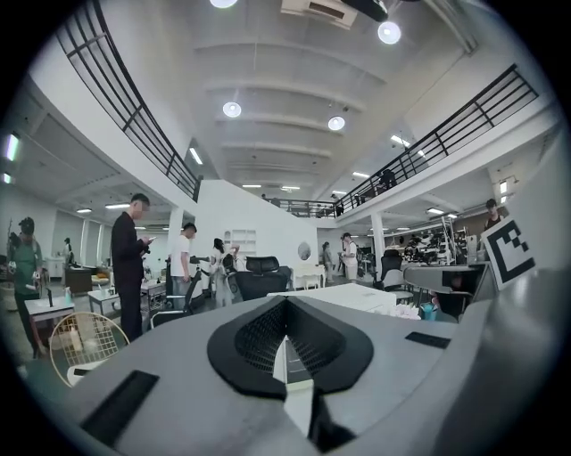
Prompt: Is the spot at pixel [290, 206] nearer to the camera than the spot at pixel [274, 283], or the other way round?
Response: the spot at pixel [274, 283]

Prompt: Along the viewing direction, how far away is the spot at pixel [321, 272]?
Response: 4.03 meters

Prompt: Between the spot at pixel [292, 259] and the spot at pixel [217, 155], which is further from where the shot was taken?
Response: the spot at pixel [217, 155]

Prompt: how far away is the spot at pixel [206, 155] from the camera in this shot
Response: 4.67 meters

Prompt: I want to know how far the spot at pixel [315, 132] is from the camera.
Response: 5.20 meters

Prompt: Can you measure the spot at pixel [321, 272] to the spot at pixel [292, 259]?
Response: 1.02 meters

Prompt: Between the spot at pixel [315, 132] and the spot at pixel [206, 155], what's the distance?
Response: 4.78 meters

